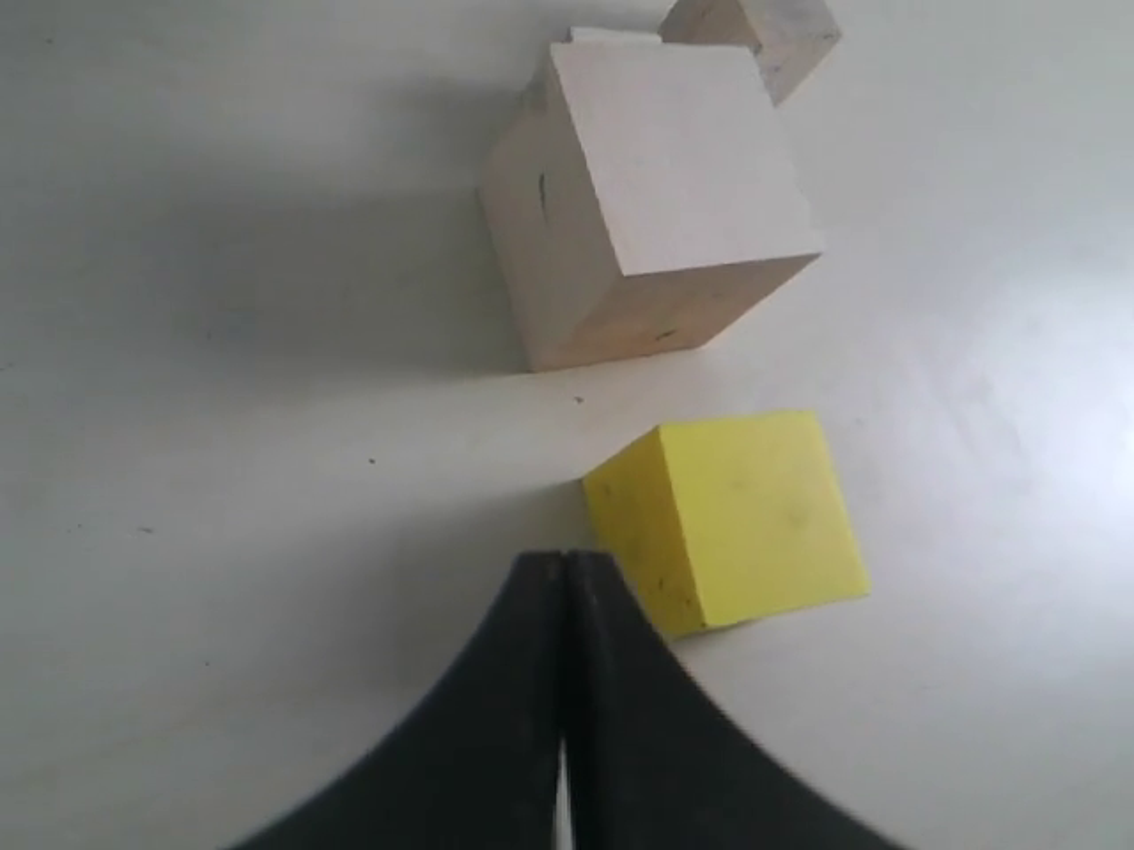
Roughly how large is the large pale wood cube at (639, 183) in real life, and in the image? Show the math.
Real span ≈ 11.8 cm
Endpoints: (598, 41), (688, 347)
Span in pixels = √((688 - 598)² + (347 - 41)²) = 319 px
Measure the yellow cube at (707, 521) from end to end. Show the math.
Real span ≈ 7.9 cm
Endpoints: (602, 545), (838, 493)
Span in pixels = √((838 - 602)² + (545 - 493)²) = 242 px
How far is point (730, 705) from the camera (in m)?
0.304
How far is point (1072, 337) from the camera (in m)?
0.443
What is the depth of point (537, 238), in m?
0.299
